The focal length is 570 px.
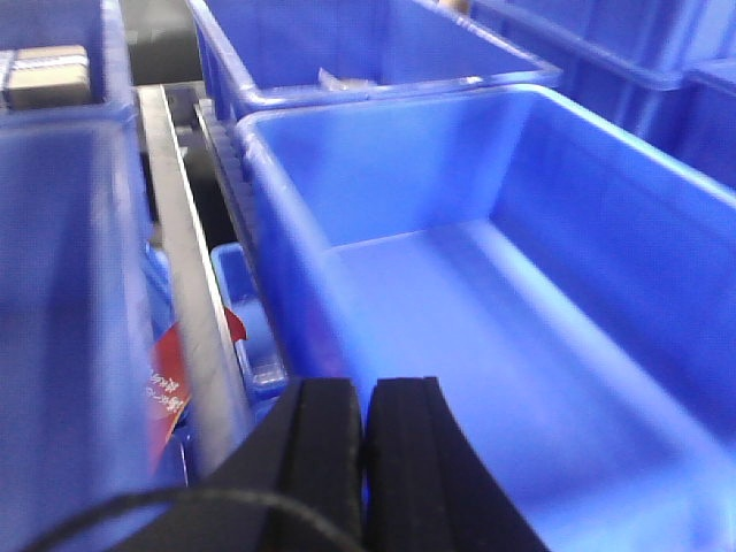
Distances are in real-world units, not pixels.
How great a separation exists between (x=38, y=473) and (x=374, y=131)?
393 millimetres

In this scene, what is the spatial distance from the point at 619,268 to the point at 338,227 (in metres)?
0.275

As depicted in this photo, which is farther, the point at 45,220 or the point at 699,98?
the point at 699,98

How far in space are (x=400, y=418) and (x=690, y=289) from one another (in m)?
0.454

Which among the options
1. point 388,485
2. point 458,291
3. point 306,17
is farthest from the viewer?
point 306,17

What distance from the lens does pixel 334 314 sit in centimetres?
31.1

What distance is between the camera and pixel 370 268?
1.941 feet

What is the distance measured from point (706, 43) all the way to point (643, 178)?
30.9cm

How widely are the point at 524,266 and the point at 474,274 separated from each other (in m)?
0.057

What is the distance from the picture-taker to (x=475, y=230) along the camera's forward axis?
0.651 m

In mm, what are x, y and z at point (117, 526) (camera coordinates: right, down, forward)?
(-95, 111, 230)

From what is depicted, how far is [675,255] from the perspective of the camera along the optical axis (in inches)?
18.61

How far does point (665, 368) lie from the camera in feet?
1.598

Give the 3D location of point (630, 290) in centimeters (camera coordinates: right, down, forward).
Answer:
(25.0, 3.6, 51.7)

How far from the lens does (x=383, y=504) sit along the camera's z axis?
7.8 centimetres

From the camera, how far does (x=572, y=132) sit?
1.796 ft

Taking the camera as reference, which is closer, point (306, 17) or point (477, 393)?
point (477, 393)

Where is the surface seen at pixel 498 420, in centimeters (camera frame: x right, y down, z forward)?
(11.4, 13.4, 45.1)

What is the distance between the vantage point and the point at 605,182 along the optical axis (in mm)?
522

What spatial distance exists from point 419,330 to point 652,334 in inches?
7.95

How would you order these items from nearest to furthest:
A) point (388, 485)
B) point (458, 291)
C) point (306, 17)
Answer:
point (388, 485) → point (458, 291) → point (306, 17)

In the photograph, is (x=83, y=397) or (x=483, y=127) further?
(x=483, y=127)

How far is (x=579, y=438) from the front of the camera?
1.446 feet
